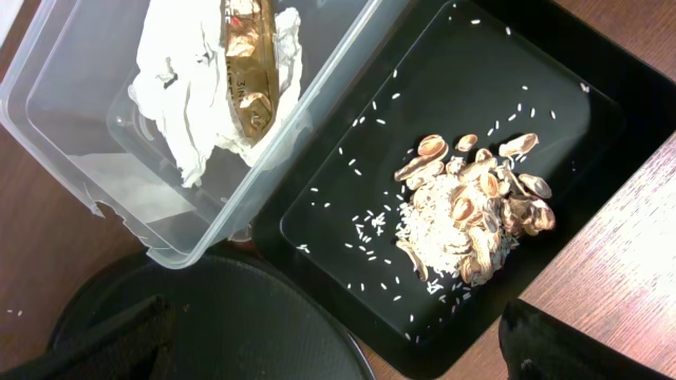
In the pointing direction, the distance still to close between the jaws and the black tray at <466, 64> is 216 mm.
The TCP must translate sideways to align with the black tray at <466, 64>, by 103 mm right.
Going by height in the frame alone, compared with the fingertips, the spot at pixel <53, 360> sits lower.
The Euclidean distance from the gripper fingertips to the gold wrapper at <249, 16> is 257 mm.
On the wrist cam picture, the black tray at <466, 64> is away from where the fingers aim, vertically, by 48 mm up.
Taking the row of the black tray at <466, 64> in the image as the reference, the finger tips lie below it.
